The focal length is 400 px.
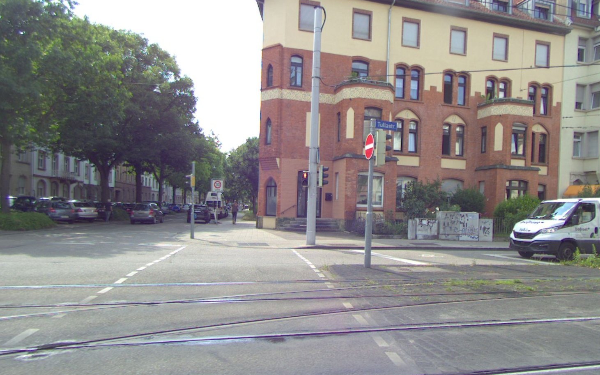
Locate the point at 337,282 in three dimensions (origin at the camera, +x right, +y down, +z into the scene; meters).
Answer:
(0.72, 1.76, 7.73)

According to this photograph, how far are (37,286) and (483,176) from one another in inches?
1062

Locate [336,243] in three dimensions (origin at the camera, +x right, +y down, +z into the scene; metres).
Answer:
(1.46, 2.17, 16.32)

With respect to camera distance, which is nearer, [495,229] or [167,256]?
[167,256]

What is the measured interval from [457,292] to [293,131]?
18774 millimetres

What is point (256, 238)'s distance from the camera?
57.7ft

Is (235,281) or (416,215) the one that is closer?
(235,281)

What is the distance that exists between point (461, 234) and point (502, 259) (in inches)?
348

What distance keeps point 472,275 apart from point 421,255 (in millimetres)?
4439

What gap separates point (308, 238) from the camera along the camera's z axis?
16479 millimetres

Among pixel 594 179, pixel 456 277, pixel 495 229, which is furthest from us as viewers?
pixel 594 179

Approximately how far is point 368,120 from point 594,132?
93.7ft

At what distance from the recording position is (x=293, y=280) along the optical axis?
7721mm

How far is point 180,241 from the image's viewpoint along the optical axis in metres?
15.6

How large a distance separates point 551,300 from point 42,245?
13.4 meters

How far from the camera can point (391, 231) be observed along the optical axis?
68.3ft

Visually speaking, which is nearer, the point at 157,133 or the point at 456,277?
the point at 456,277

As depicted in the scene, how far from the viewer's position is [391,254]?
13.6 metres

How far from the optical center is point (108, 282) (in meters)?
7.02

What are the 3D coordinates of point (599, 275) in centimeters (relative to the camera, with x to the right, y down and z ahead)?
(711, 202, 964)

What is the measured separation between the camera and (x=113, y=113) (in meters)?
23.9

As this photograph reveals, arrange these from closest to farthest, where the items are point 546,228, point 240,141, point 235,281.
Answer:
point 235,281 < point 546,228 < point 240,141

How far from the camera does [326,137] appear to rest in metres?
25.6
